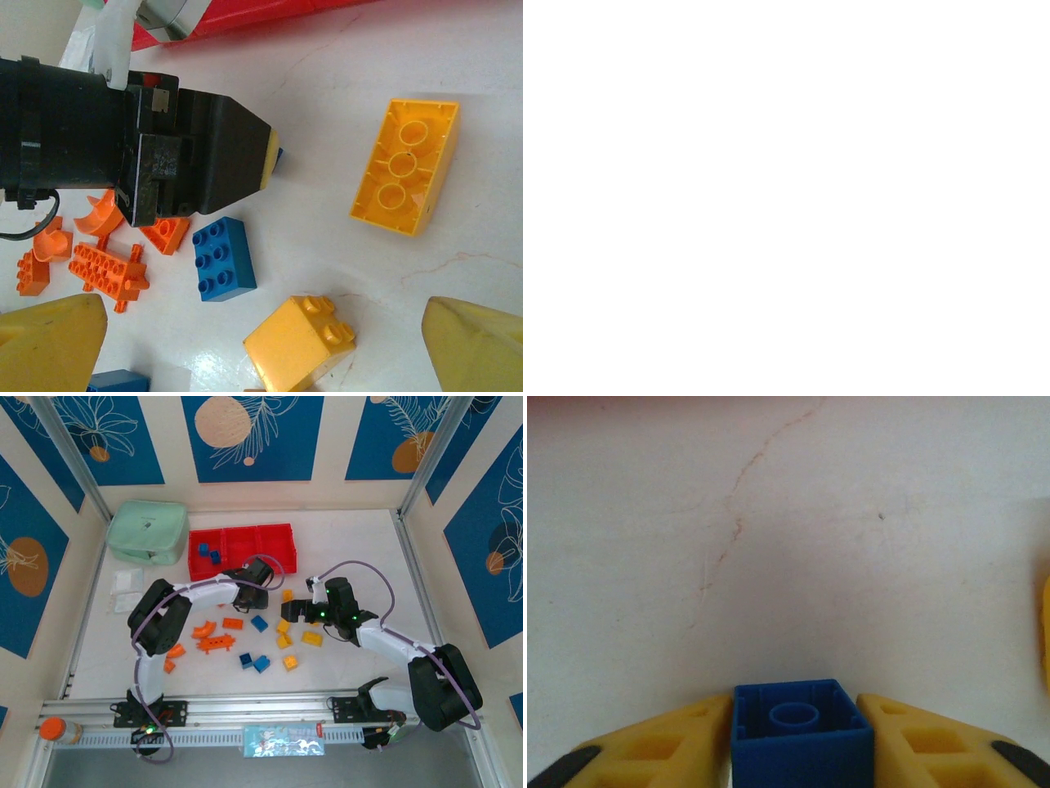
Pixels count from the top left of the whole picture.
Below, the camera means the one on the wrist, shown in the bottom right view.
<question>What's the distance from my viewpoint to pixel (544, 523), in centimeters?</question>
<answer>8.6 centimeters</answer>
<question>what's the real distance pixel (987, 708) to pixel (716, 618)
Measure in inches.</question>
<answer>3.8 inches</answer>
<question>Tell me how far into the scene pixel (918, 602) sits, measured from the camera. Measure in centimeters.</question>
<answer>10.3 centimeters</answer>
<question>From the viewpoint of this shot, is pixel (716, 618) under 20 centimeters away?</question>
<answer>yep</answer>
